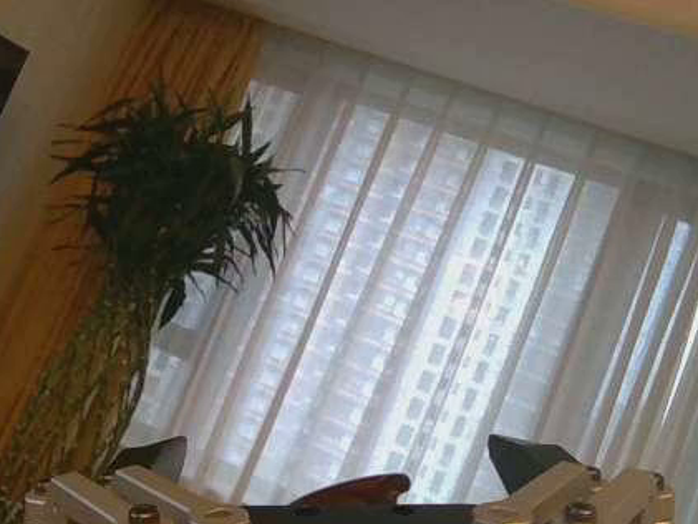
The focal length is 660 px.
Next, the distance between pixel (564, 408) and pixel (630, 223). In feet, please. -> about 2.4ft
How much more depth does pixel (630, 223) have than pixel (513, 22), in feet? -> about 1.9ft
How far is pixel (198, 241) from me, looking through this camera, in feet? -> about 6.2ft
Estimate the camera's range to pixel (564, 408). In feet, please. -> about 7.9ft
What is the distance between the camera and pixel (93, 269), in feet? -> about 8.0ft
